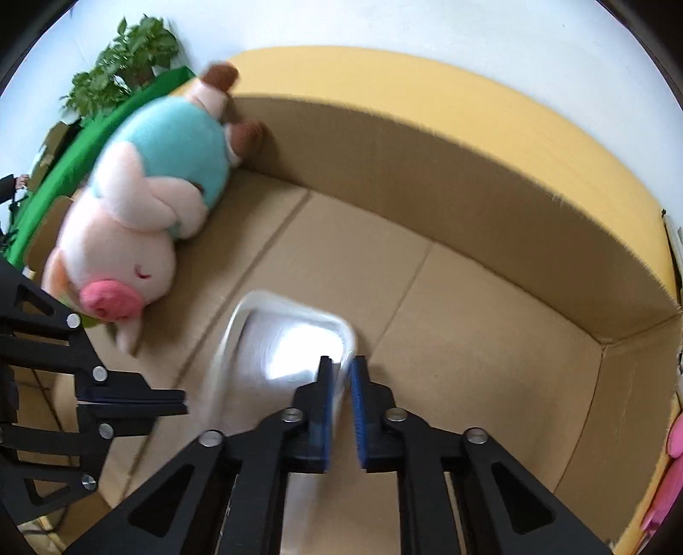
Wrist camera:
closer one? the spot at (155, 263) / the spot at (471, 177)
=> The spot at (471, 177)
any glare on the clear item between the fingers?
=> Yes, there's a bright white reflection on its surface.
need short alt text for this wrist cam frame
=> Gripper reaching for a clear case in a cardboard box
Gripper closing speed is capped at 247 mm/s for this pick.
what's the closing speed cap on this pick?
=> The gripper closing speed is capped at 247 mm/s.
From the camera, how far is the box walls at pixel (470, 171)?
=> 10.9 cm
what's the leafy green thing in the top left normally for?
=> Decorating a room
